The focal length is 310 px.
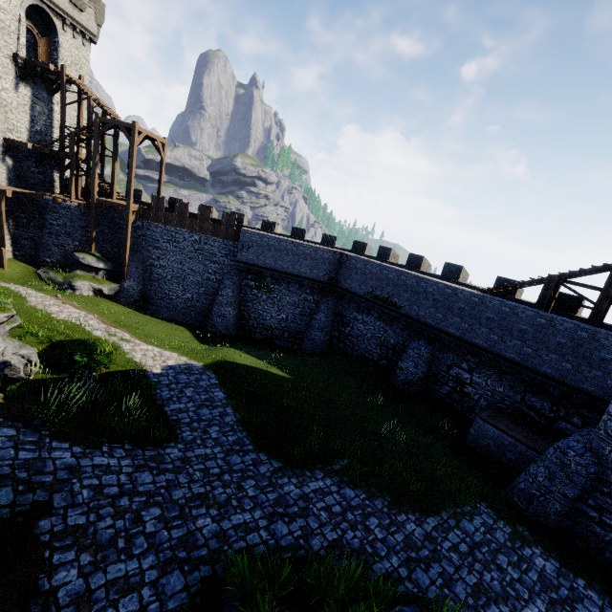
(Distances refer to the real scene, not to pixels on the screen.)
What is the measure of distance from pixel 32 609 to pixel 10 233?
28.9 metres

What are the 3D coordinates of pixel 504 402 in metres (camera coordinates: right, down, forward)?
(10.10, 4.89, 15.58)

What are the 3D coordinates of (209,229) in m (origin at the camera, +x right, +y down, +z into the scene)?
(-7.75, -6.21, 24.69)

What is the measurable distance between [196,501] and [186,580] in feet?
6.31

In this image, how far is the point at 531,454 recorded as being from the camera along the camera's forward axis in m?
12.7

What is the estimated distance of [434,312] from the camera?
17.9 metres

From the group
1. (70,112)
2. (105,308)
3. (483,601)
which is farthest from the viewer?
(70,112)

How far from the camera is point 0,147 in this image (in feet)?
74.4

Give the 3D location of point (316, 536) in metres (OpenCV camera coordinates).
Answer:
(0.30, 6.30, 8.34)

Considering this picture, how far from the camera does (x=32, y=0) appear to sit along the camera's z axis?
22.8 meters

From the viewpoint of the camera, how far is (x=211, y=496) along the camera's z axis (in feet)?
28.1

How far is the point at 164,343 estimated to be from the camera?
63.0 ft

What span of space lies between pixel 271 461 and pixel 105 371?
838 cm

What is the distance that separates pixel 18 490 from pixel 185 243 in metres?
21.2

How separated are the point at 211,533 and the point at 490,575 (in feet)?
25.5

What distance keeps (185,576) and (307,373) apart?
39.8ft

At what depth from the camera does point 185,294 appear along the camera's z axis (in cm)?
2639

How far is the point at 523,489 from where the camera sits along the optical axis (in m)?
11.4

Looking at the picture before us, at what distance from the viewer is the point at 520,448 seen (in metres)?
13.0

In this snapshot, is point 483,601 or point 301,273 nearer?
point 483,601

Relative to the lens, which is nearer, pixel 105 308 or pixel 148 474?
pixel 148 474

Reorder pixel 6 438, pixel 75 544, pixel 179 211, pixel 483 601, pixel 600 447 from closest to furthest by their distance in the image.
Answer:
pixel 75 544
pixel 6 438
pixel 483 601
pixel 600 447
pixel 179 211

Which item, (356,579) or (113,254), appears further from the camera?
(113,254)
